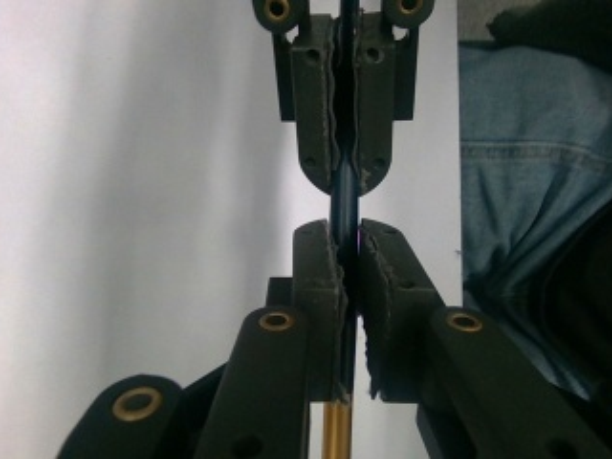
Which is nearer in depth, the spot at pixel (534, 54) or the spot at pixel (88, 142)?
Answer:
the spot at pixel (88, 142)
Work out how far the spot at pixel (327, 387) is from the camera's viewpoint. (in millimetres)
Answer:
81 mm
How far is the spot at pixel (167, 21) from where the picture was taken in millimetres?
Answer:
200 mm
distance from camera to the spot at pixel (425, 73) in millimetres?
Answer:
200 mm
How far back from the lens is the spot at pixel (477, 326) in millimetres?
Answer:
67 mm
